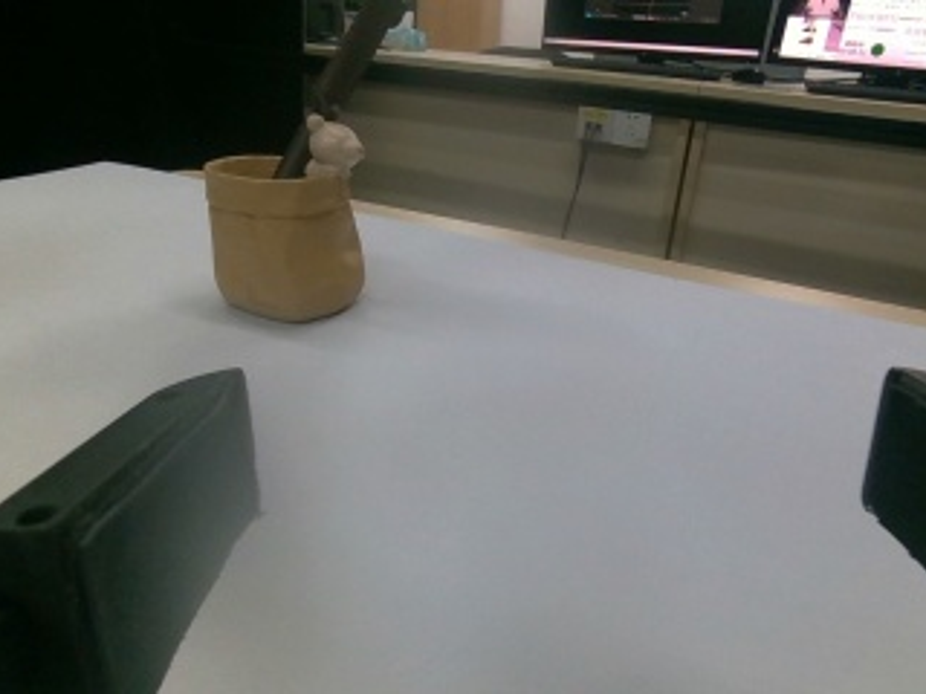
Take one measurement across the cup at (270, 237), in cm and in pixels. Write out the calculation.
Real size ~ 7.8 cm
Endpoints: (211, 244), (355, 229)
Size in pixels = sqrt((355 - 211)**2 + (244 - 229)**2) = 145 px
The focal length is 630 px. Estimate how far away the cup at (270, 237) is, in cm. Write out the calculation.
Distance from the camera = focal length * real size / size in pixels = 630 * 7.8 / 145 = 33.9 cm
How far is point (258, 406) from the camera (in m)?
0.28
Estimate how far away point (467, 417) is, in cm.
27.7
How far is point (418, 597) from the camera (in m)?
0.19
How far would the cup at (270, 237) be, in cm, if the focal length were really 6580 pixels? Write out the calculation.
Distance from the camera = focal length * real size / size in pixels = 6580 * 7.8 / 145 = 354.0 cm
